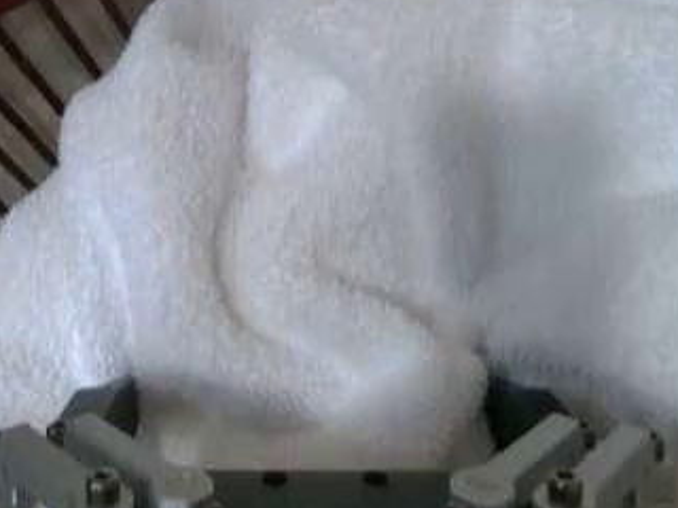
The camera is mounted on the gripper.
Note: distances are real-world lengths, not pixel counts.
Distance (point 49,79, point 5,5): 3.9 centimetres
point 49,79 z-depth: 27.8 centimetres
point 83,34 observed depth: 26.7 centimetres
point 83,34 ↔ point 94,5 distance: 1.3 centimetres
